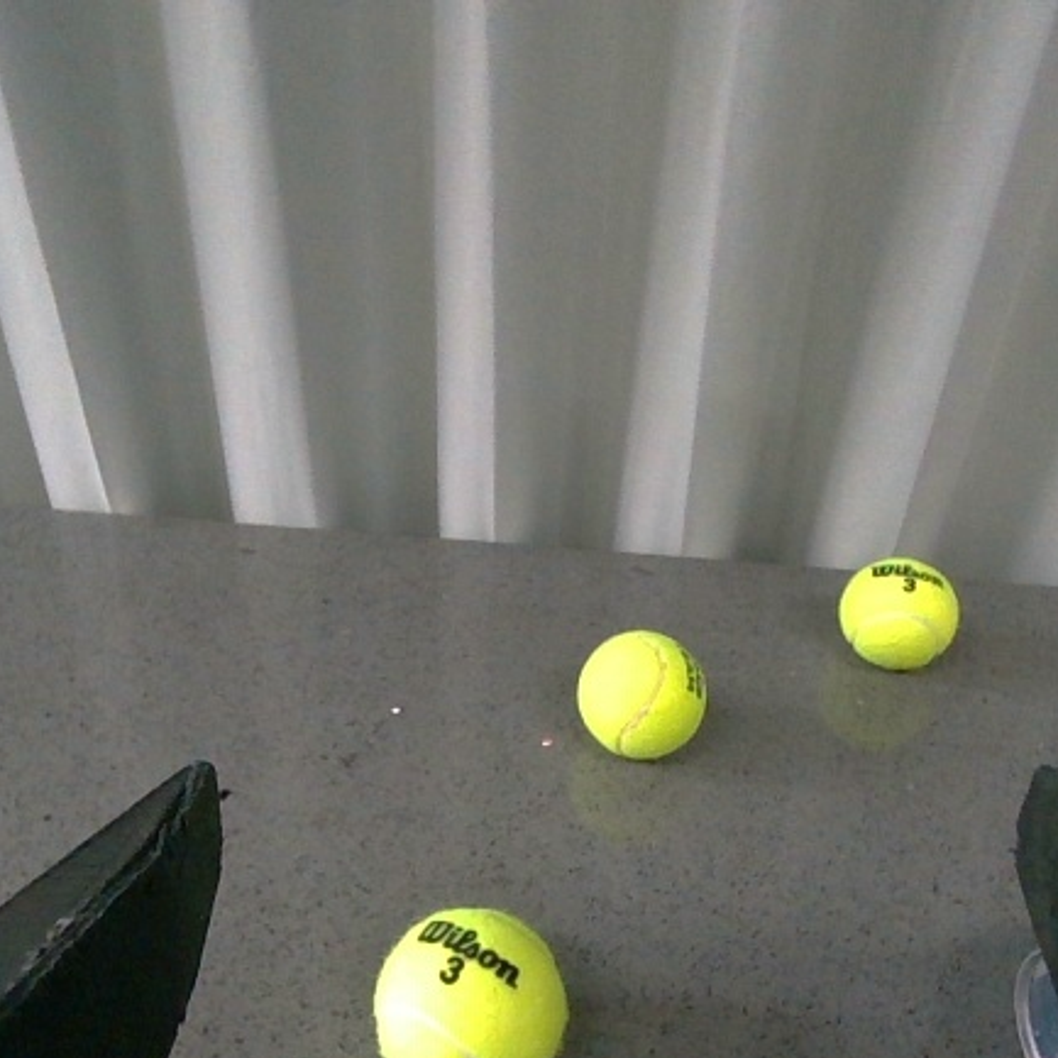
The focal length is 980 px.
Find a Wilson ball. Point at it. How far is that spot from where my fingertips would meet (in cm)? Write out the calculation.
Where the fingertips would meet: pixel (607, 806), depth ≈ 10.2 cm
Wilson ball: pixel (470, 1007), depth ≈ 32.7 cm
Forward = object depth − fingertip depth = 32.7 − 10.2 = 22.5 cm
Right of the fingertips ≈ -2.6 cm
Down from the fingertips ≈ 11.6 cm
Total distance = √(forward² + right² + down²) = √(22.5² + (-2.6)² + 11.6²) = 25.4 cm
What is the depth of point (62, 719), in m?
0.525
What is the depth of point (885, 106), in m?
0.557
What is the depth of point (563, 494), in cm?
71.5
